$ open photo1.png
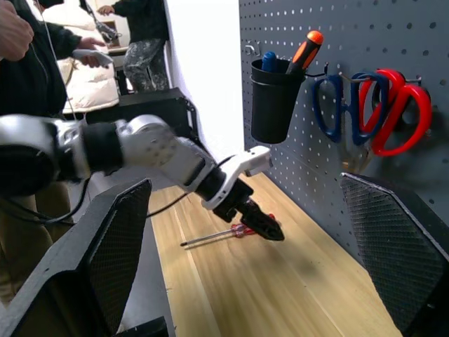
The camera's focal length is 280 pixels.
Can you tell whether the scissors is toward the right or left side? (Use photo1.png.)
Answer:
right
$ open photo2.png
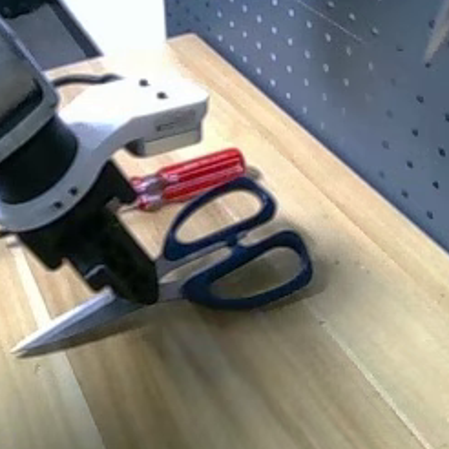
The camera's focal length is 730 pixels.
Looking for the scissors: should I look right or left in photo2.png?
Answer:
left
